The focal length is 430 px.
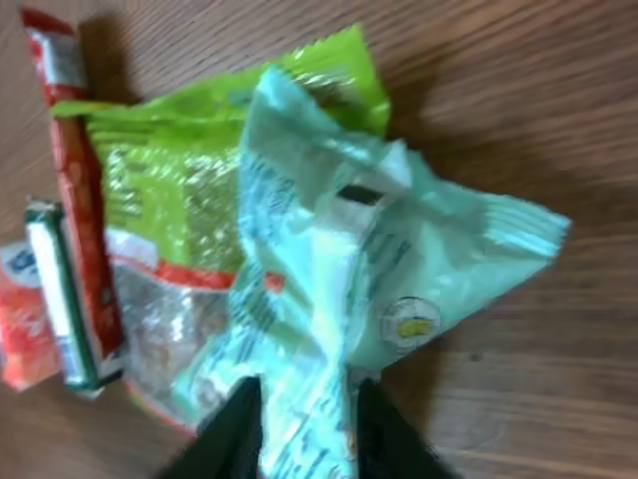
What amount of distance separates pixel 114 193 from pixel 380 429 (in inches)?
5.87

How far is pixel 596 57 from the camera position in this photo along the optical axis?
101mm

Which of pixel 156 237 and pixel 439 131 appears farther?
pixel 156 237

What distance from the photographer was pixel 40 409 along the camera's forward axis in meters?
0.340

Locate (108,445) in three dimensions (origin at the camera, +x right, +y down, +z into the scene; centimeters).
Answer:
(-14.3, 14.0, 28.8)

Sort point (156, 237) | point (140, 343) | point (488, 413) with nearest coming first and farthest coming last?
point (488, 413), point (156, 237), point (140, 343)

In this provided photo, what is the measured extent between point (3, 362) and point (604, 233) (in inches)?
10.19

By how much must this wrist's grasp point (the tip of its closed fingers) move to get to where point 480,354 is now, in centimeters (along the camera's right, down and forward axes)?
(5.2, 0.1, 3.8)

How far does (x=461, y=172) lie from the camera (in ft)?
0.403

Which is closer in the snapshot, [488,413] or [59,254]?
[488,413]

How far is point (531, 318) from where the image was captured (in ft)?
0.402

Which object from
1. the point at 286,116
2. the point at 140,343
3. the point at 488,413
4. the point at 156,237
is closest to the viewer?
the point at 286,116

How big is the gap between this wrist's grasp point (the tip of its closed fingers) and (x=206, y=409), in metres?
0.087

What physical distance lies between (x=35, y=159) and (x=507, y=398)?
0.272m

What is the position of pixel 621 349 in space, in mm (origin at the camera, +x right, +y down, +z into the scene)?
(78, 28, 112)

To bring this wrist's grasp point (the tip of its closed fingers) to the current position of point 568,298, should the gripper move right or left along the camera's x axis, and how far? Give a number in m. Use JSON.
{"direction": "right", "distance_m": 0.069}

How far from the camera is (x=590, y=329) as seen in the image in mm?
115

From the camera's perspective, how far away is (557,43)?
0.104 meters

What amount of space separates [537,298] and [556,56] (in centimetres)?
6.3

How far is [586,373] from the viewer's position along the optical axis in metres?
0.118

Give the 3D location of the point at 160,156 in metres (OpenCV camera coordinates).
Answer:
(-0.057, -0.030, 0.152)

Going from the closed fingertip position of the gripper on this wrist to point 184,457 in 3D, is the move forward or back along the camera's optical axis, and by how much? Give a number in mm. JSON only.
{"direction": "back", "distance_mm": 35}

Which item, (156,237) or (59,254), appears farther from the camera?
(59,254)

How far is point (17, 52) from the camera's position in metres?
0.233

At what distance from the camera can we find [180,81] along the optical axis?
0.172 meters

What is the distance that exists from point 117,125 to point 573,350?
172mm

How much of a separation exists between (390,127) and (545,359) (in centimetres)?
8.1
